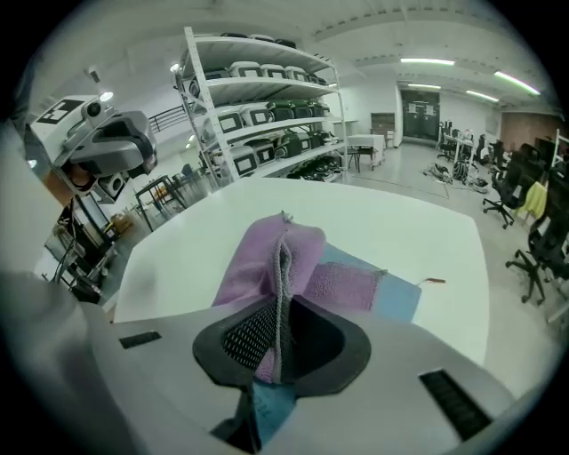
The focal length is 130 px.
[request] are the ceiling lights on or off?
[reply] the ceiling lights are on.
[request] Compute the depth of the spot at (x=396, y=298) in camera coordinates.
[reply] ~9.5 centimeters
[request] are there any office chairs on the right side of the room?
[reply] yes, several black ones
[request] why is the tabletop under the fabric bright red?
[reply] the tabletop isn't red, it's white.
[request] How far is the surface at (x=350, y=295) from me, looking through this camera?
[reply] ~11.5 centimeters
